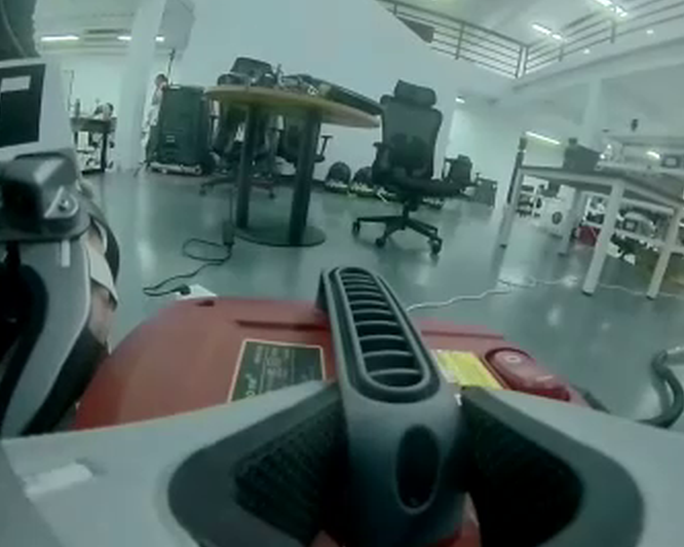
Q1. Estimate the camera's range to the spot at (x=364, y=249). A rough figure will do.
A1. The spot at (x=364, y=249) sits about 1.8 meters away.

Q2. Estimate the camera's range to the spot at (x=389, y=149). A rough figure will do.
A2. The spot at (x=389, y=149) sits about 1.9 meters away.

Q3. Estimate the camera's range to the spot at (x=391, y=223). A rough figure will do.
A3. The spot at (x=391, y=223) sits about 2.1 meters away.

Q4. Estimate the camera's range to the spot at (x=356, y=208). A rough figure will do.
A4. The spot at (x=356, y=208) sits about 3.1 meters away.

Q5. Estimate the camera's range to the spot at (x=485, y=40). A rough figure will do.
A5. The spot at (x=485, y=40) sits about 4.6 meters away.

